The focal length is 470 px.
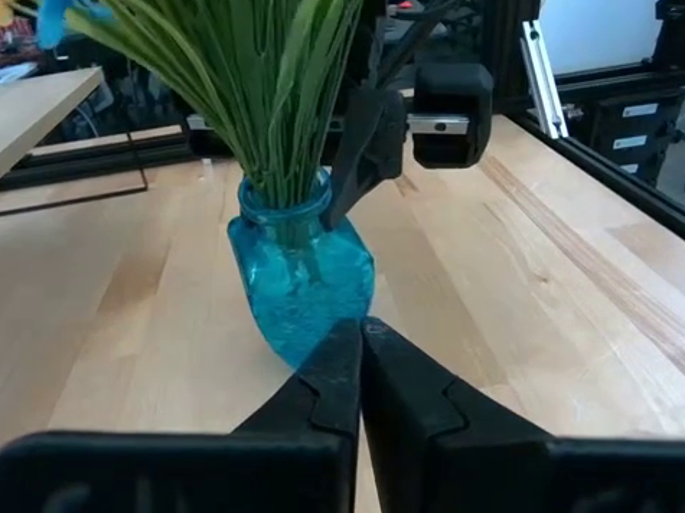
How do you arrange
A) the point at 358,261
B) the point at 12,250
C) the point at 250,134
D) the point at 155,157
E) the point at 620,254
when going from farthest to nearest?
the point at 155,157 > the point at 12,250 > the point at 620,254 > the point at 358,261 > the point at 250,134

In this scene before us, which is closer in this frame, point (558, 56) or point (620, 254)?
point (620, 254)

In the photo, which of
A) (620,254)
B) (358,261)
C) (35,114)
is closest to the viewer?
(358,261)

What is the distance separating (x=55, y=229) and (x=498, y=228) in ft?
1.51

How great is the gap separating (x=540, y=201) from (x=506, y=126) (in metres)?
0.20

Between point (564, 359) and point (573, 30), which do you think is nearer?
point (564, 359)

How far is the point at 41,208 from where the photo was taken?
542 mm

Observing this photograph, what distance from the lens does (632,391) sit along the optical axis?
0.27 metres

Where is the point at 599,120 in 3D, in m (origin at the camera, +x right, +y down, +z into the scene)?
(0.347, -0.185, 0.666)

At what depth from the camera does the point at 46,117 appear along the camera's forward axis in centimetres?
33.3

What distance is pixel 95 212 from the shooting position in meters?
0.52

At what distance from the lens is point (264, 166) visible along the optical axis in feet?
0.67

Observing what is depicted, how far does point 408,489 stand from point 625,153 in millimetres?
760

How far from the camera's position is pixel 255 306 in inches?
9.38

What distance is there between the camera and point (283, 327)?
9.53 inches

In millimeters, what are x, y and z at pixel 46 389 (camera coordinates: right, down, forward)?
(-202, 91, 300)

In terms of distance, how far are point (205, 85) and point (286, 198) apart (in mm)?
63

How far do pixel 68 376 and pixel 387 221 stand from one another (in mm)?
295

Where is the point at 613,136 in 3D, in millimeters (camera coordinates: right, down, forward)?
(374, -167, 681)

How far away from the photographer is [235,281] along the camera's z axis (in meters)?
0.39

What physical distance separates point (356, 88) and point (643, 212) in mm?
319

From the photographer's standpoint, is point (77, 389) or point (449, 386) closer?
point (449, 386)

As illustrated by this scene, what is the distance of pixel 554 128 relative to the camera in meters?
0.57
